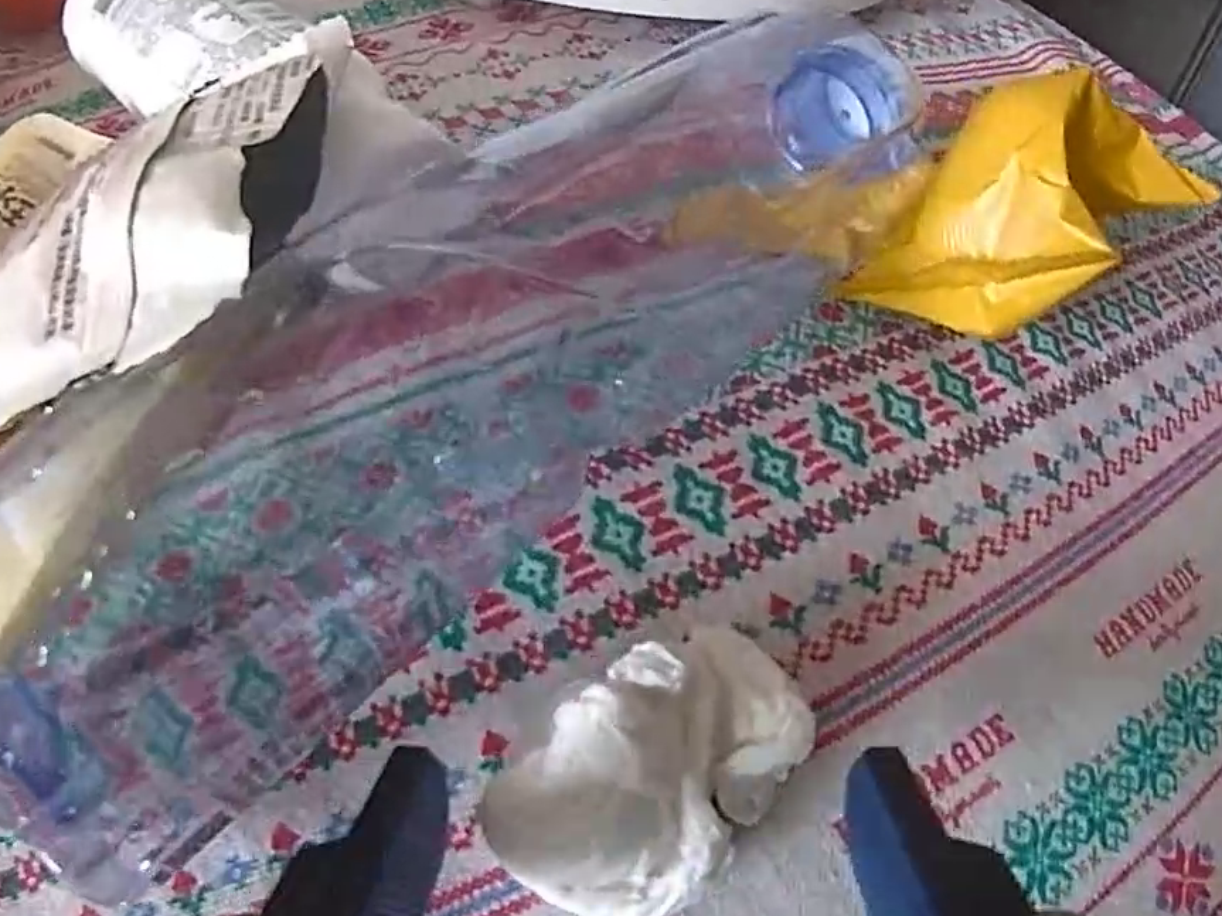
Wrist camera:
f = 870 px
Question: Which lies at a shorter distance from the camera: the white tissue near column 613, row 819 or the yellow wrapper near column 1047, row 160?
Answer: white tissue

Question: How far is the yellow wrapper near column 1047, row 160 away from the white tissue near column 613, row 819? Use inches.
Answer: 5.6

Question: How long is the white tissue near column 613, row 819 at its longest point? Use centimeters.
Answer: 4.7

